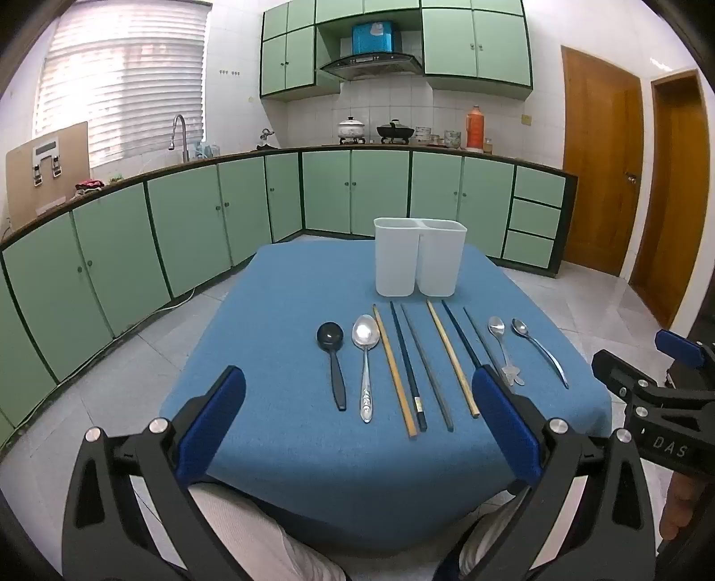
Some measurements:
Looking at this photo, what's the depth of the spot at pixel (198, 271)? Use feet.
4.8 feet
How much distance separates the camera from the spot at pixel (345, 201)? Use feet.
7.0 feet
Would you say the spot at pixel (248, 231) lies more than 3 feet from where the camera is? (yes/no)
yes
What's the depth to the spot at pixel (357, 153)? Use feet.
6.2 feet
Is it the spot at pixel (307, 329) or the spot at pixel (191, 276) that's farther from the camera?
the spot at pixel (191, 276)
